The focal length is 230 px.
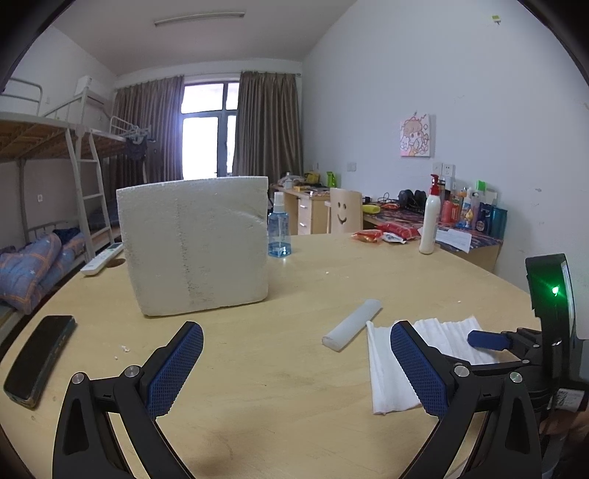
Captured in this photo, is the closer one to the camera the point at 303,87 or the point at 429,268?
the point at 429,268

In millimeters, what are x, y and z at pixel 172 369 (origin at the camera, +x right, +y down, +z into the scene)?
(-50, 45, 73)

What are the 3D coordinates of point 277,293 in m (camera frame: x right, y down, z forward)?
(-0.027, 0.053, 0.321)

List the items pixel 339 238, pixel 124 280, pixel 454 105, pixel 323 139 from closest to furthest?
1. pixel 124 280
2. pixel 339 238
3. pixel 454 105
4. pixel 323 139

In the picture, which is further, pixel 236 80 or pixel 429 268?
pixel 236 80

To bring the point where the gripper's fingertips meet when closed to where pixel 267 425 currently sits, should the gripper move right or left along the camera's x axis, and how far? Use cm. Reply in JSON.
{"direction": "left", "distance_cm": 2.1}

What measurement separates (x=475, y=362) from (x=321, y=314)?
0.197 metres

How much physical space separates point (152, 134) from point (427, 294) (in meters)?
3.990

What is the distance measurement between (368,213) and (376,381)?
935mm

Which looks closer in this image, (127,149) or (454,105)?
(454,105)

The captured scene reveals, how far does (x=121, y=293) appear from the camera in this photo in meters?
0.286

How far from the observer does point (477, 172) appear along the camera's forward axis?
2.771ft

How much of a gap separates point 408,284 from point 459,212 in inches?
35.43

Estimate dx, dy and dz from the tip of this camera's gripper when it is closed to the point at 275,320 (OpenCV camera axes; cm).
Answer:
(-2.4, 4.0, 13.0)

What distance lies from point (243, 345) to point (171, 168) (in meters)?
3.717

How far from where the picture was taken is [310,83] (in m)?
2.773

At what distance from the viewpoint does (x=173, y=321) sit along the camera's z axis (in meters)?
0.242

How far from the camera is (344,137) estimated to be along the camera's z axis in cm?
214.8

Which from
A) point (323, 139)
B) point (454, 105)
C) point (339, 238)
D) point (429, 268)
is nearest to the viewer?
point (429, 268)

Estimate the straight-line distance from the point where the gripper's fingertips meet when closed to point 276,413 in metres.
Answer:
0.086

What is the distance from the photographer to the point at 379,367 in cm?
18.5

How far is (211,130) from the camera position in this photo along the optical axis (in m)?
3.149

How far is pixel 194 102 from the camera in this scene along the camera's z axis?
9.464 feet

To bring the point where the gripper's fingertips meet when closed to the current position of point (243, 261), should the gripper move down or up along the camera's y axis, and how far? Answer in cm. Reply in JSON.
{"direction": "up", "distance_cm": 2.9}

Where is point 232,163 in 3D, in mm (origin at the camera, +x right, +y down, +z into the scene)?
(-1009, -1485, 3294)

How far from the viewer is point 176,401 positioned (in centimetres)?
13.9

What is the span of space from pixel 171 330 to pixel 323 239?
437mm
